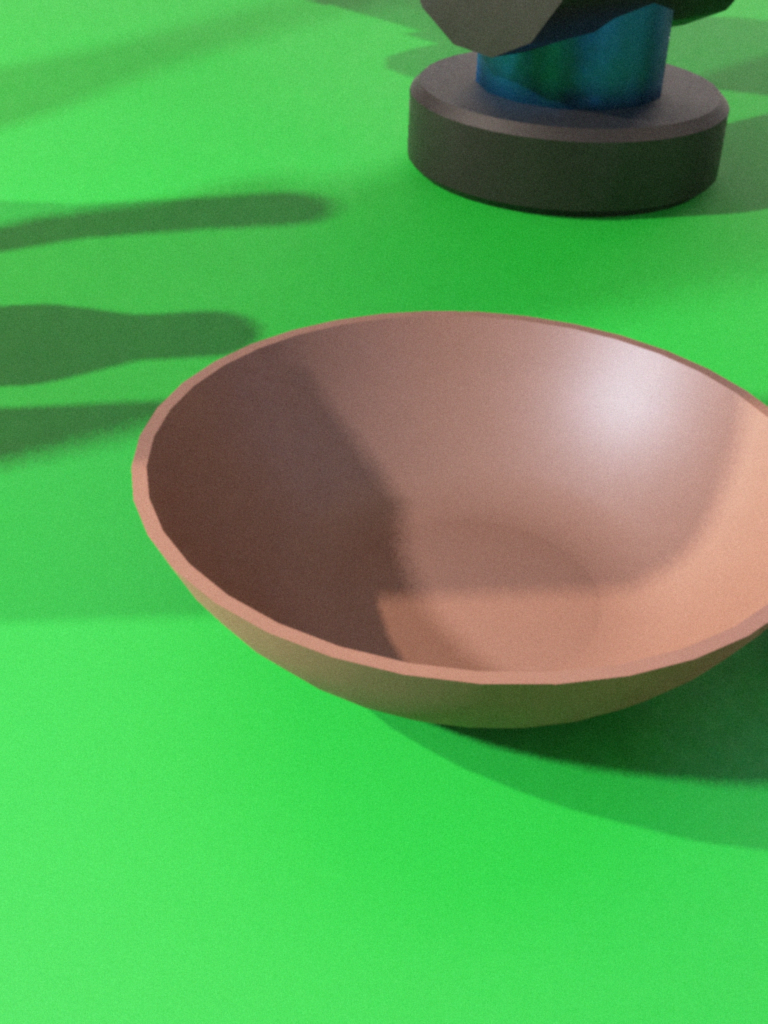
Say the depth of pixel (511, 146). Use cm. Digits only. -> 47.8
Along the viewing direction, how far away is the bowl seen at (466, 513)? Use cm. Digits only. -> 30.5
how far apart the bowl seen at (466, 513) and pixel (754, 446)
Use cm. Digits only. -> 7.0
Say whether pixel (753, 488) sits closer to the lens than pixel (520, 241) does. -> yes
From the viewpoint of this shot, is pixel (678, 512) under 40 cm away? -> yes
